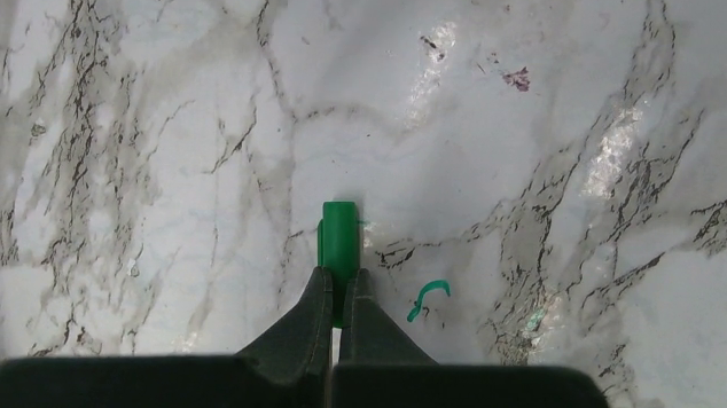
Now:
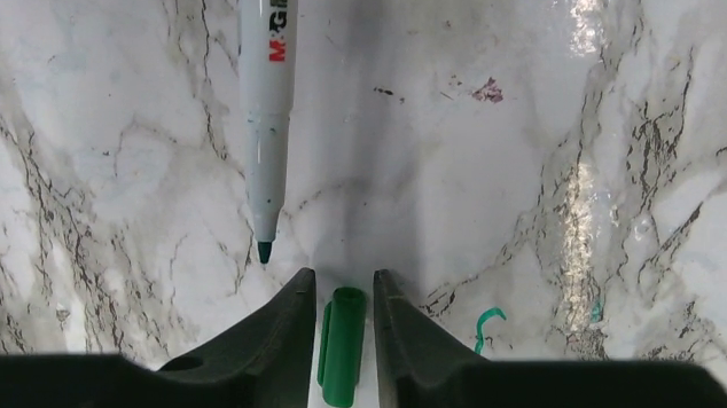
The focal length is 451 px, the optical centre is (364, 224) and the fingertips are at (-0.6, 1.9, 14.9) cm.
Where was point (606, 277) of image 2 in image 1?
[555, 291]
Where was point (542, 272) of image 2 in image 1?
[501, 263]
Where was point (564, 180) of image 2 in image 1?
[552, 184]
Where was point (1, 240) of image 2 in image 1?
[19, 37]
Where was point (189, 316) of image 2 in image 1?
[158, 178]
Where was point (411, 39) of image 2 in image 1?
[470, 7]
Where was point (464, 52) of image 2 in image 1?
[512, 37]
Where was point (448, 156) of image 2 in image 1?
[461, 122]
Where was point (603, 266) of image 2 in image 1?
[556, 279]
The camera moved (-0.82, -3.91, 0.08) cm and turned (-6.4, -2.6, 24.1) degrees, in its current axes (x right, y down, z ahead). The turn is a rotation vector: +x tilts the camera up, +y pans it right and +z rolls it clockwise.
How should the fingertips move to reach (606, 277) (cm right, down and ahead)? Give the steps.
Match in image 1: (555, 291)
Lens distortion: small
Corrected for the turn = (555, 291) rotated by (6.4, 2.6, -24.1) degrees = (580, 153)
Shift in y = 153 - 277 = -124 px
Pixels from centre = 153 - 224 = -71 px
Depth = (focal length × move down - pixels from centre × move ahead) / shift = (451 × (-3.91) - (-71) × 0.08) / (-124) = (-1763.41 - (-5.68)) / (-124) = -1757.73 / (-124) = 14.2 cm
Right of the camera = (x - centre x) × depth / focal length = (606 - 364) × 14.2 / 451 = 7.6 cm
Down from the camera = (y - centre y) × depth / focal length = (277 - 224) × 14.2 / 451 = 1.7 cm
Offset = (right, down, depth) - fingertips = (7.6, 1.7, 14.2) - (-0.6, 1.9, 14.9) = (8.2, -0.2, -0.7) cm
Between the fingers? no
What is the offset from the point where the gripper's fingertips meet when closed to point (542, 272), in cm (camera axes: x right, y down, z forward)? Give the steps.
Match in image 1: (501, 263)
Lens distortion: small
Corrected for the turn = (501, 263) rotated by (6.4, 2.6, -24.1) degrees = (517, 149)
Shift in y = 149 - 272 = -123 px
Pixels from centre = 149 - 224 = -75 px
Depth = (focal length × move down - pixels from centre × move ahead) / shift = (451 × (-3.91) - (-75) × 0.08) / (-123) = (-1763.41 - (-6)) / (-123) = -1757.41 / (-123) = 14.3 cm
Right of the camera = (x - centre x) × depth / focal length = (542 - 364) × 14.3 / 451 = 5.6 cm
Down from the camera = (y - centre y) × depth / focal length = (272 - 224) × 14.3 / 451 = 1.5 cm
Offset = (right, down, depth) - fingertips = (5.6, 1.5, 14.3) - (-0.6, 1.9, 14.9) = (6.2, -0.4, -0.6) cm
Between the fingers? no
